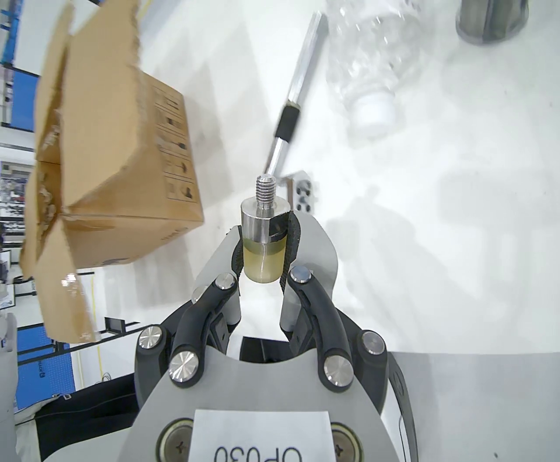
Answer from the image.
Prompt: What distance separates the surface at (244, 137) from the camera? Round it. Write numbers in words.
Response: twenty-seven centimetres

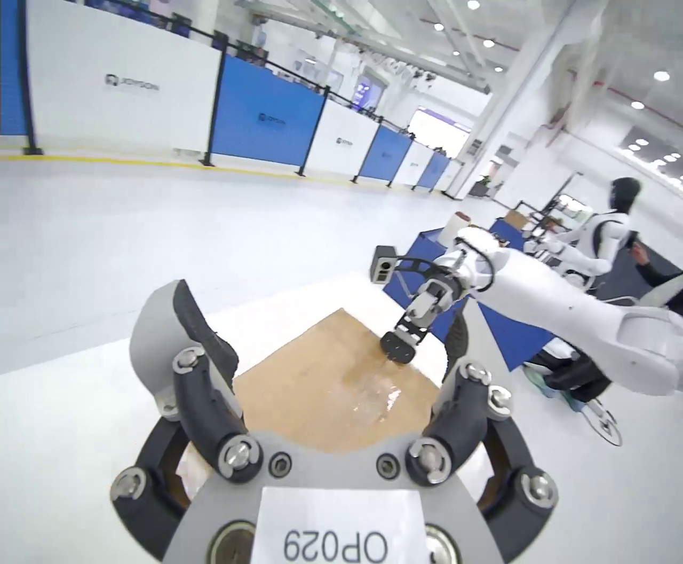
Prompt: What distance separates the surface at (581, 194) from the camera? Round it. Write numbers in words.
Response: five hundred twenty centimetres

